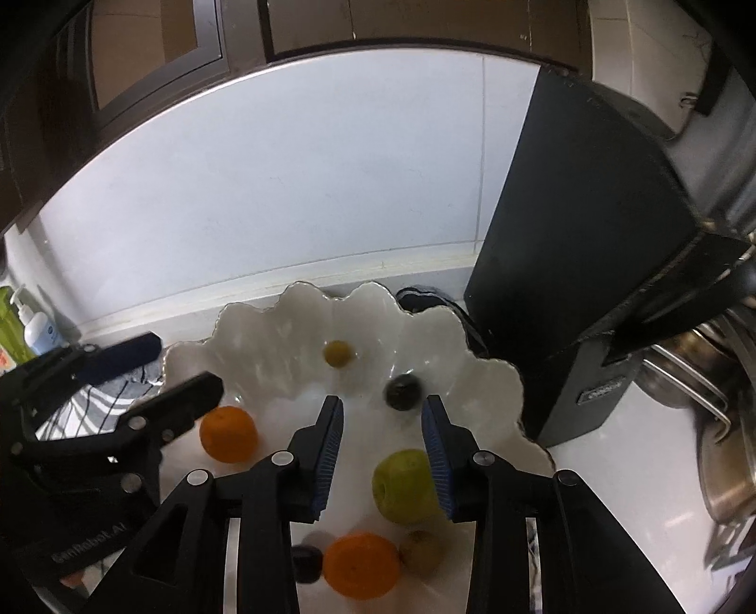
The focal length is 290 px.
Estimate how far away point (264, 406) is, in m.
0.225
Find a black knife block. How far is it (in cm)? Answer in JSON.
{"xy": [581, 264], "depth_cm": 10.0}
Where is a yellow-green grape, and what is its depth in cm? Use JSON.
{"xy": [338, 354], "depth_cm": 23.4}
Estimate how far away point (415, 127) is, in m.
0.191
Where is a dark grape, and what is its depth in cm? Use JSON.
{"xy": [402, 392], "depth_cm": 20.4}
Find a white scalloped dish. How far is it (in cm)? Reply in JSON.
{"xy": [265, 330], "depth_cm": 23.0}
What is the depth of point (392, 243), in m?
0.272
